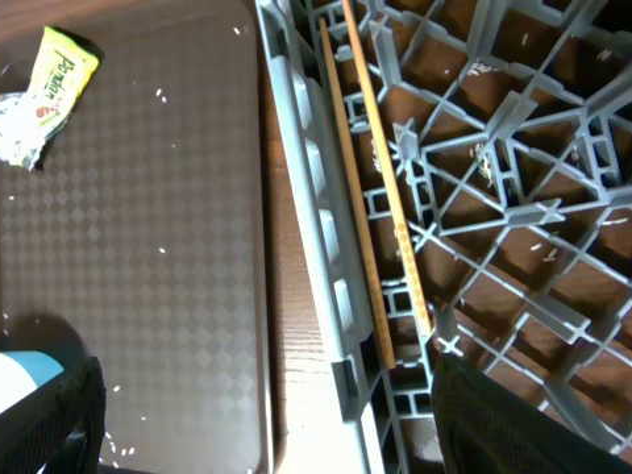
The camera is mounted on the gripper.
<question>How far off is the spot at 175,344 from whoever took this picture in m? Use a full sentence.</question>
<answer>The depth of the spot at 175,344 is 0.344 m.</answer>
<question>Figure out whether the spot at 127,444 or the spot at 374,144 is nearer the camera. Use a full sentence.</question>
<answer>Of the spot at 374,144 and the spot at 127,444, nearest the camera position is the spot at 374,144.</answer>
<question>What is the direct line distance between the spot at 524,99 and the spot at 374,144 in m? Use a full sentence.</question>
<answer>A straight line from the spot at 524,99 to the spot at 374,144 would be 0.114 m long.</answer>
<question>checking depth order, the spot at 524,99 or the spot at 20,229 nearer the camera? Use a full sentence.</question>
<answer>In this photo, of the spot at 524,99 and the spot at 20,229, the one closer to the camera is the spot at 524,99.</answer>
